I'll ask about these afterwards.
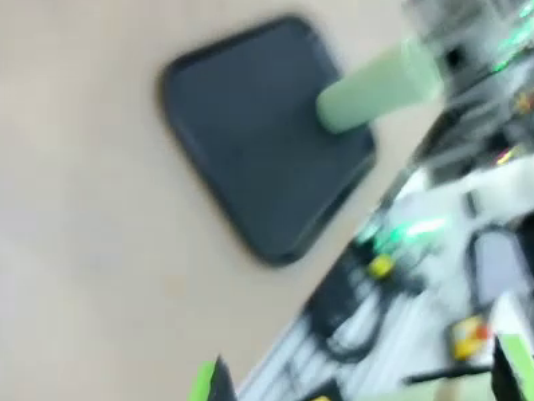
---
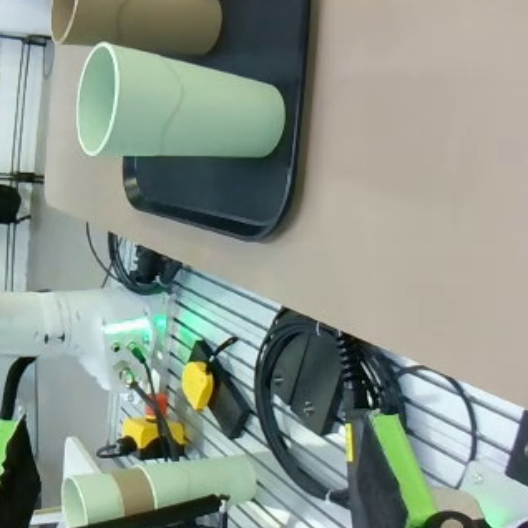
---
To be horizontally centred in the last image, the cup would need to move right.
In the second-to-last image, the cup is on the right.
